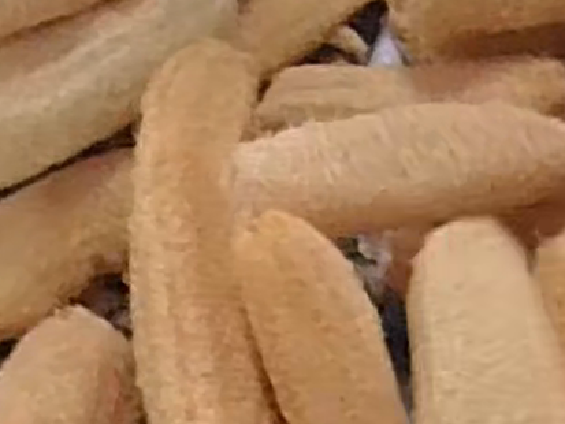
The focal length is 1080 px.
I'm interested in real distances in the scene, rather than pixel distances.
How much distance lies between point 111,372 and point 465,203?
0.211 meters

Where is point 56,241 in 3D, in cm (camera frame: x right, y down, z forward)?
(-13.2, 1.7, 62.8)

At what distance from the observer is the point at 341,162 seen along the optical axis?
56.4cm

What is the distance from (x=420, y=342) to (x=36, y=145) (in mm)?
231

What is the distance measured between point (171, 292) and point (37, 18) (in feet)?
0.562

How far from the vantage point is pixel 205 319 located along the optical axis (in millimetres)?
562

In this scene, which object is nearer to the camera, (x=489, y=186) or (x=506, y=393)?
(x=506, y=393)

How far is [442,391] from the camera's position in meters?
0.545

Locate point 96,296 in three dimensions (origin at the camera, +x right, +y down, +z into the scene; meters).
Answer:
(-0.114, 0.051, 0.662)

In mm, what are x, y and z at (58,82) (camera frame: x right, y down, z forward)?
(-126, -72, 594)

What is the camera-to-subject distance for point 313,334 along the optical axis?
529mm

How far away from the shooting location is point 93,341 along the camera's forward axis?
588 millimetres

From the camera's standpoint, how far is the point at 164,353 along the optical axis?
0.555 meters

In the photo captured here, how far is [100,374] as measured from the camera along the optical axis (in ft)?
1.906

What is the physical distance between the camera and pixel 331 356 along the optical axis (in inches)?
21.01

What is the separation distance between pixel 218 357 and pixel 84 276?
12.0 centimetres

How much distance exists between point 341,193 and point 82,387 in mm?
169

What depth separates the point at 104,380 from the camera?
58.1 cm

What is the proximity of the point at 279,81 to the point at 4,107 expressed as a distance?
20.3 centimetres
